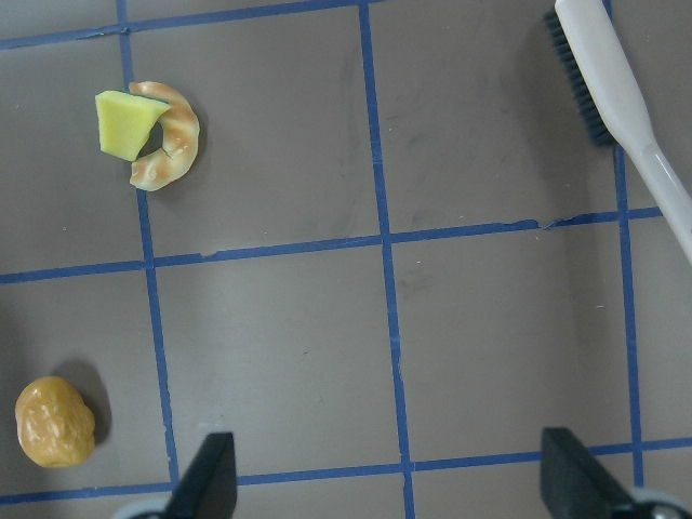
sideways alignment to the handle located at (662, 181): 0.263 metres right
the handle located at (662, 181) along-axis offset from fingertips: 0.288 metres
